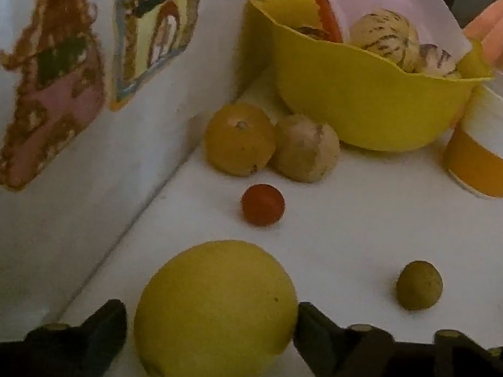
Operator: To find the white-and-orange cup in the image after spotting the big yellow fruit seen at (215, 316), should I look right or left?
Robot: Right.
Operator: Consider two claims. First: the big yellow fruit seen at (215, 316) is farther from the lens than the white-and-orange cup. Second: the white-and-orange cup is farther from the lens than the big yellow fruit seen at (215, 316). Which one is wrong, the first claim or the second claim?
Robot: The first claim.
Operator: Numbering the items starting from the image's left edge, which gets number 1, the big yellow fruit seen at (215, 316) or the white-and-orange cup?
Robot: The big yellow fruit.
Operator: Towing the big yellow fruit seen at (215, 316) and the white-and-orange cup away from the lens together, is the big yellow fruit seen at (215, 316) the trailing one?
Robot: Yes.
